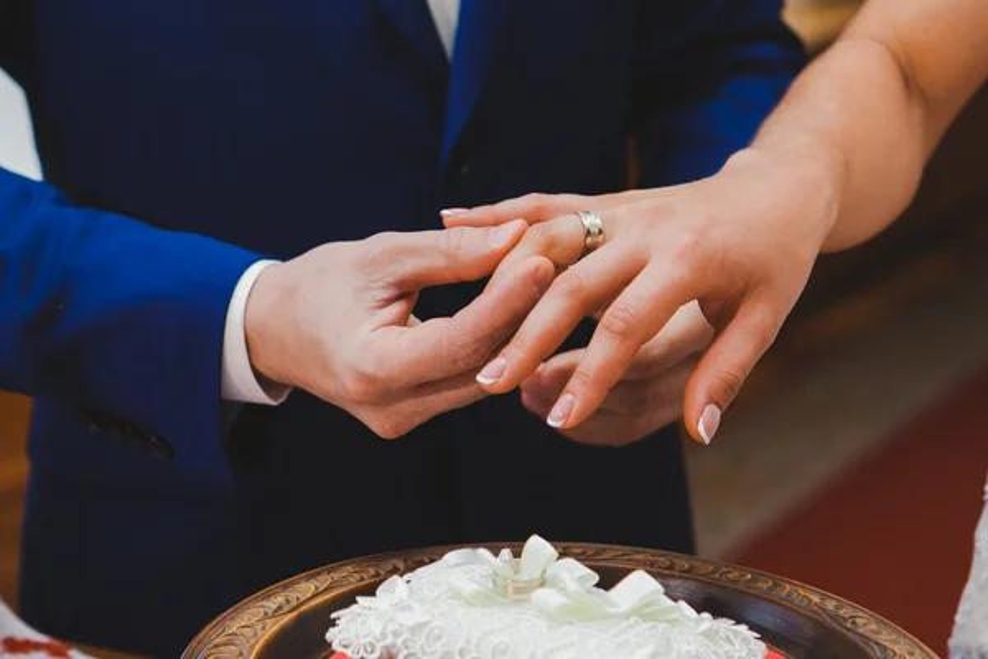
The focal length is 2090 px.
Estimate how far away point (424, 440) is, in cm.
124.8
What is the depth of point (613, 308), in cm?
98.4
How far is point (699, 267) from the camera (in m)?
1.000
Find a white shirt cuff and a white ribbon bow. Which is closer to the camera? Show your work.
White shirt cuff: pixel (237, 351), depth ≈ 108.4 cm
White ribbon bow: pixel (565, 585), depth ≈ 87.0 cm
Depths: 87.0 < 108.4
Closer to the camera: white ribbon bow
